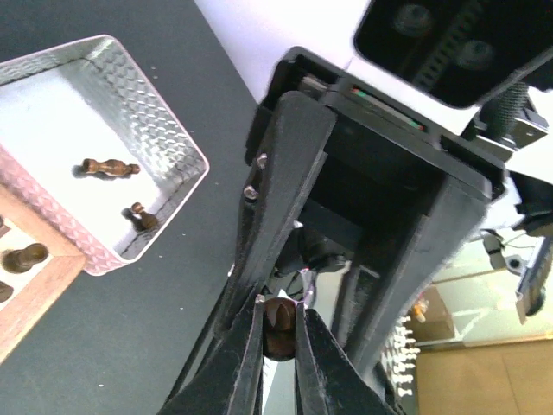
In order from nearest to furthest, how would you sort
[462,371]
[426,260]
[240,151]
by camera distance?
[426,260] < [240,151] < [462,371]

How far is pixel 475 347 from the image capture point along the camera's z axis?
3.468m

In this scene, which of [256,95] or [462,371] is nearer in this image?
[256,95]

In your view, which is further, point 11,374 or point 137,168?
point 137,168

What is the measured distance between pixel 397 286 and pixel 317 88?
7.8 centimetres

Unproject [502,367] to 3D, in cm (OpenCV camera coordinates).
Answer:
(215.4, 150.4, 320.9)

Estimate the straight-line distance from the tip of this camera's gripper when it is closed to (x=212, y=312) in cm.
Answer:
33.0

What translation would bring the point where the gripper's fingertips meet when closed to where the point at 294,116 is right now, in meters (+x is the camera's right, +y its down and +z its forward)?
(0.005, -0.064, 0.015)

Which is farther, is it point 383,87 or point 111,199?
point 111,199

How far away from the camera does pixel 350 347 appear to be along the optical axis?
0.103 metres

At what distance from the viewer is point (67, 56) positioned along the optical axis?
1.052 ft

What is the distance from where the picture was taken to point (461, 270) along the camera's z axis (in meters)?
3.143

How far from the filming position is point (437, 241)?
109 mm

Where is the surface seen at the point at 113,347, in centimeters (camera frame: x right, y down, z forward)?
(-14.4, 12.0, 29.4)

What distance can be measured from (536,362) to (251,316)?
161.66 inches

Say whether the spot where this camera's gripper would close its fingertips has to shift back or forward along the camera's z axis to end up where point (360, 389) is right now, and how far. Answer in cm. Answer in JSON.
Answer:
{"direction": "back", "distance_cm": 4.2}

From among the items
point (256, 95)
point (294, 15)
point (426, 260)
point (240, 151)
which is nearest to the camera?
point (426, 260)

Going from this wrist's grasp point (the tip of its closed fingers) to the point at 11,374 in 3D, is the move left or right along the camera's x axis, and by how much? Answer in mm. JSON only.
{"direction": "left", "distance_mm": 184}

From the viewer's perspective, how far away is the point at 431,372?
11.430 feet

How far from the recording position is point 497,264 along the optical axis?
831mm

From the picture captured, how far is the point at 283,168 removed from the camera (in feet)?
0.347

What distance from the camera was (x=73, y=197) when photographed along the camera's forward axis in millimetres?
302

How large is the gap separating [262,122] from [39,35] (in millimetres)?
312

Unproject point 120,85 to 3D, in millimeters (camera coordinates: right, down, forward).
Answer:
(-173, -138, 370)

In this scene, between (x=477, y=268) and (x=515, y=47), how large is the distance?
353.0 cm

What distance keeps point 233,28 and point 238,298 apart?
2.190ft

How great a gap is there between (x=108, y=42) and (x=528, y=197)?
49.2 cm
